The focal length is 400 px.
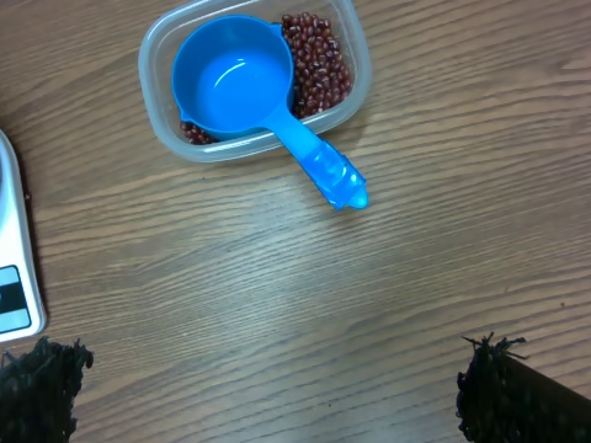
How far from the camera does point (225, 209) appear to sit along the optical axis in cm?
34.3

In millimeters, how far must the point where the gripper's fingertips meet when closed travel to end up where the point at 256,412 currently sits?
265

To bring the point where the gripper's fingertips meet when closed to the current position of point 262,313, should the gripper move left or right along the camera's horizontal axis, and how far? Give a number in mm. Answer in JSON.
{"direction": "left", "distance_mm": 23}

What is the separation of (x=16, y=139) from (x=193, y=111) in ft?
0.656

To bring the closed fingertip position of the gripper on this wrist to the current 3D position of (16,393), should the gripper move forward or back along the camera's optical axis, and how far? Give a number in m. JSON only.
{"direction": "back", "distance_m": 0.025}

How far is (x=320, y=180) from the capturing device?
25.6cm

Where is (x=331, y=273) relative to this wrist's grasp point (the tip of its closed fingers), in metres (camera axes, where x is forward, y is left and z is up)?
(0.239, -0.035, -0.009)

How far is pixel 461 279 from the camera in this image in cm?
32.7

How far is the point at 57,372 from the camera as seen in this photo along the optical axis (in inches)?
3.26

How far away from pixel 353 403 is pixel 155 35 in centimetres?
32.1

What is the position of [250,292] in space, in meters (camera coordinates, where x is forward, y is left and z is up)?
(0.336, 0.038, -0.060)

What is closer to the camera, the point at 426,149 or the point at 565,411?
the point at 565,411

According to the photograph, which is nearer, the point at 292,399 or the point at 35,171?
the point at 292,399

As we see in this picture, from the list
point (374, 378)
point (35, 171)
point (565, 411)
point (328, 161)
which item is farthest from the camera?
point (35, 171)

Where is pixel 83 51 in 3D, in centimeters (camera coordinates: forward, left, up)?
(36.3, 20.0, 16.0)

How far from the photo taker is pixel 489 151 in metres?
0.333

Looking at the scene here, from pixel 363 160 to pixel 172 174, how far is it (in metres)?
0.166

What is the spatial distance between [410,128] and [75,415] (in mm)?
378

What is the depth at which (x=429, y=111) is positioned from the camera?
1.113 ft

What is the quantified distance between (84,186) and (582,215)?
0.420 meters

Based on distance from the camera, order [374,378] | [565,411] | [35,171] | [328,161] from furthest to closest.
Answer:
[35,171] → [374,378] → [328,161] → [565,411]

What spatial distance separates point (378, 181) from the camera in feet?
1.107

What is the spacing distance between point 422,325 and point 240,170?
198 millimetres

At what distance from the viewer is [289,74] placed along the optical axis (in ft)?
0.930

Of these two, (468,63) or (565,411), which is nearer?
(565,411)

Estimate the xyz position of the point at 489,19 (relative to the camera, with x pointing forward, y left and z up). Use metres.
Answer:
(0.343, -0.164, 0.171)

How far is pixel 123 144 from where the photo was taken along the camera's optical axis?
0.353 metres
